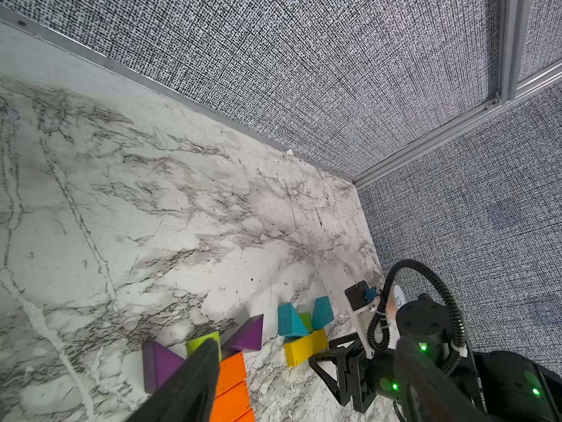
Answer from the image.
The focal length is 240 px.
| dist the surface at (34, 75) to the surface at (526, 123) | 92.2 cm |
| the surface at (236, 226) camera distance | 36.7 cm |
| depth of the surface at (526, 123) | 55.2 cm |
